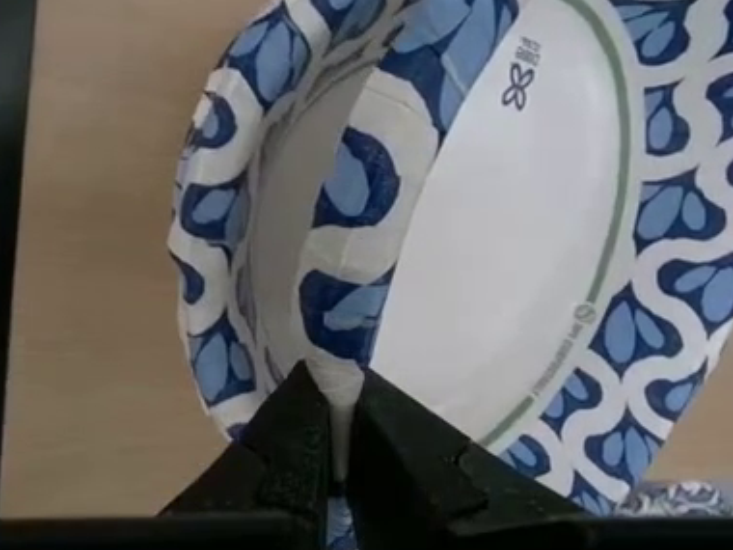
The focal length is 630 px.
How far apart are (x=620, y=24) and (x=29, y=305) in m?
0.179

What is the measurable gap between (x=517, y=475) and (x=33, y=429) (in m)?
0.155

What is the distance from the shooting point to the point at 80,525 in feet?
0.110

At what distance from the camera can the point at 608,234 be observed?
19.3cm

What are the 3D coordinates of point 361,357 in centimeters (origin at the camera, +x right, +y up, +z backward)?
(-0.1, -1.2, -9.2)

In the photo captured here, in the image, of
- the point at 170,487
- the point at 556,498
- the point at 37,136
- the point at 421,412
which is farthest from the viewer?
the point at 170,487

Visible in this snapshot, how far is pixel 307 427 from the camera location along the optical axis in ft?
0.256

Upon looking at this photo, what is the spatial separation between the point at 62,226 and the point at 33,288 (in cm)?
1.9

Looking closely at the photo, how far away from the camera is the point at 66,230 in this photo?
168 millimetres

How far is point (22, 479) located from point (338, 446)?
0.131m

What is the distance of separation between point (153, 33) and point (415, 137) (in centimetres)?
12.0

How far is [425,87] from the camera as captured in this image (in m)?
0.086

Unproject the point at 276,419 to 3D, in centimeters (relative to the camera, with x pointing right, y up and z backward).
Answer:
(-1.2, -1.9, -8.0)

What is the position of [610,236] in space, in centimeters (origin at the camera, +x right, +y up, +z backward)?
(7.0, 1.1, -19.3)

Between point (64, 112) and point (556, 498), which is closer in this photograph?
point (556, 498)

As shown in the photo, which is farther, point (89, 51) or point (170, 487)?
point (170, 487)

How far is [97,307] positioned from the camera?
0.576 feet

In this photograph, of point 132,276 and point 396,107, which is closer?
point 396,107

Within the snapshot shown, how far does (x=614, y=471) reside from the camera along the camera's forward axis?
18.7 cm

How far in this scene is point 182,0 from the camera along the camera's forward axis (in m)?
0.175

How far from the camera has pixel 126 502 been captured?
0.625 feet

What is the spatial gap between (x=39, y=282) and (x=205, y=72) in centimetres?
7.8

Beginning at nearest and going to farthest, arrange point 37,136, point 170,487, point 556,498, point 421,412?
point 556,498
point 421,412
point 37,136
point 170,487
